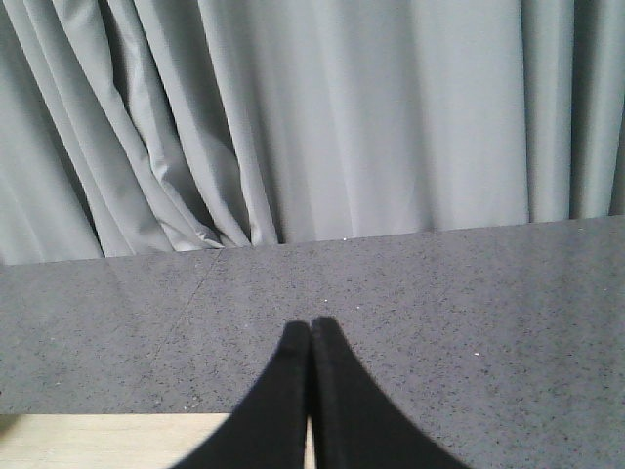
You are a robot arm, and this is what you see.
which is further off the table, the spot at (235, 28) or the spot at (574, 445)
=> The spot at (235, 28).
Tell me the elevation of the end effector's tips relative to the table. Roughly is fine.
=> Approx. 241 mm.
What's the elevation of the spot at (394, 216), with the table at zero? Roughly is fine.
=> Approx. 25 mm.
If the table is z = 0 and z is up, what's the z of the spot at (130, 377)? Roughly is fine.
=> Approx. 0 mm.
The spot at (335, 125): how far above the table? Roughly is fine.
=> Approx. 161 mm.
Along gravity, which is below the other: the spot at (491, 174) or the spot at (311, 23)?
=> The spot at (491, 174).
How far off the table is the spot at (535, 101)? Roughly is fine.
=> Approx. 158 mm.
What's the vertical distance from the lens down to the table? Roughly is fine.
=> Approx. 320 mm.
